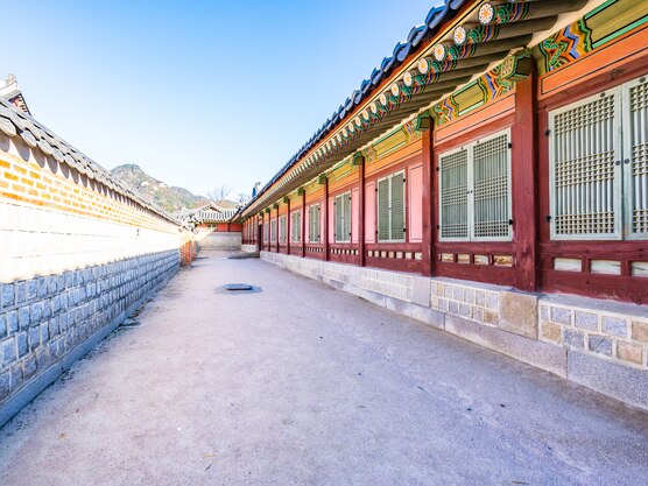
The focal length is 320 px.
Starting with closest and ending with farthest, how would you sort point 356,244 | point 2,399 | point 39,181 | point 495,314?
1. point 2,399
2. point 39,181
3. point 495,314
4. point 356,244

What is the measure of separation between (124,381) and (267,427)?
5.27ft

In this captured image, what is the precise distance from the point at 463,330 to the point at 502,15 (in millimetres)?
3516

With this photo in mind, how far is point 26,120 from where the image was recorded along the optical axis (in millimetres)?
2549

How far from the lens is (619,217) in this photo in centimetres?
303

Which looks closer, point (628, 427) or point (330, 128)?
point (628, 427)

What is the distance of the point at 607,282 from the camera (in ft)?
10.2

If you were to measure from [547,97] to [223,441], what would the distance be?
4.46 meters

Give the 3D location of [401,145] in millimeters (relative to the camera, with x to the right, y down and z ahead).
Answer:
(1449, -1849, 6171)

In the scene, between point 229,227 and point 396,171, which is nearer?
point 396,171

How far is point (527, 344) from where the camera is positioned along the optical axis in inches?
139

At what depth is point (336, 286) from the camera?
8.92m

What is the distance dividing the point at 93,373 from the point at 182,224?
42.7 ft

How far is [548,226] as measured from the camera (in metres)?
3.59

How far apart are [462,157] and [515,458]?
3.83m

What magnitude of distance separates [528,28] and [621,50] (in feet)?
2.61

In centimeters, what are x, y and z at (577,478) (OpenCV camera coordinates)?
(139, 130, 185)

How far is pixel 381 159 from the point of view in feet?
22.7

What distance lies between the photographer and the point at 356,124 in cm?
551

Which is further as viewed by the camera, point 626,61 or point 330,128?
point 330,128

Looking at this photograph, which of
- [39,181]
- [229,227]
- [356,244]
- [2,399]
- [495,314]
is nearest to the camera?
[2,399]

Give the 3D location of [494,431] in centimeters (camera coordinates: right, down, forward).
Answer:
(117, 130, 228)

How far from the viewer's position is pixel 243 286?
27.6 feet
